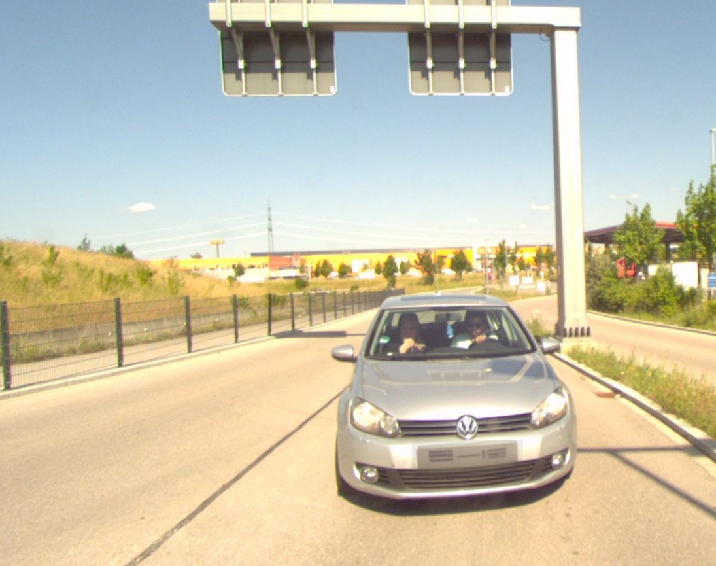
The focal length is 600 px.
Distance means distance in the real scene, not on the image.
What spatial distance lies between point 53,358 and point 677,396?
53.8 feet

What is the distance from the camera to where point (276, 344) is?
18.9 m

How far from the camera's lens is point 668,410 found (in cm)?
594

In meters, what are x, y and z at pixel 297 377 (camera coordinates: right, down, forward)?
(-0.94, 1.77, 11.74)

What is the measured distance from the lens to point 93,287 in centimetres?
3366

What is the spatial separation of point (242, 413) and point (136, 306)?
2526 centimetres

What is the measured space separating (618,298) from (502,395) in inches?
943

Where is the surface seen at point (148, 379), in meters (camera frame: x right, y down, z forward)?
(-3.65, 1.82, 12.63)

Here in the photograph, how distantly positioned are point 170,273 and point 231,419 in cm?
3658

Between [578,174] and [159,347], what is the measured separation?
14829 millimetres

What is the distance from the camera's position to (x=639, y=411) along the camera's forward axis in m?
6.67

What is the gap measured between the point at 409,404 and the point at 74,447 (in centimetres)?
468

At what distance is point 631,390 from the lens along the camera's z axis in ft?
25.0

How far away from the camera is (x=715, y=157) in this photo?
21560 mm

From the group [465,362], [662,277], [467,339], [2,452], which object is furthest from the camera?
[662,277]

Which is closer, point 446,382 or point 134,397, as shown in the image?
point 446,382

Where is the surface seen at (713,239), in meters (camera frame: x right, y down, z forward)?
(12.34, -1.56, 18.33)

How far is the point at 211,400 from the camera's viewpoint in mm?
9982

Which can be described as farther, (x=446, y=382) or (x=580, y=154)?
(x=580, y=154)

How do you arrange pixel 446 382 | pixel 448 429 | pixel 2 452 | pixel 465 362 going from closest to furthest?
1. pixel 448 429
2. pixel 446 382
3. pixel 465 362
4. pixel 2 452

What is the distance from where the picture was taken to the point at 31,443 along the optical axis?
25.7ft

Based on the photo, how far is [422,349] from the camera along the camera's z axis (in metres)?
6.88

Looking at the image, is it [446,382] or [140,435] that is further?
[140,435]
